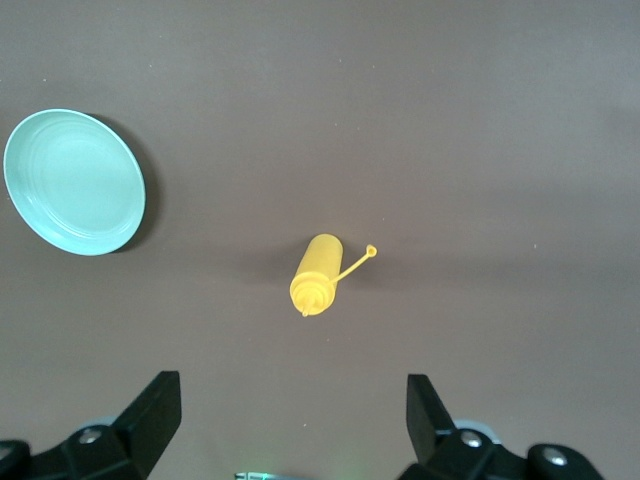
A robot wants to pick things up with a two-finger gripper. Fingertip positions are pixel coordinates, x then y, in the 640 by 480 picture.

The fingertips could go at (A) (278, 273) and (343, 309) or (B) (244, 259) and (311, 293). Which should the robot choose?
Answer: A

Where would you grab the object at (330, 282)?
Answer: [[280, 272], [346, 300]]

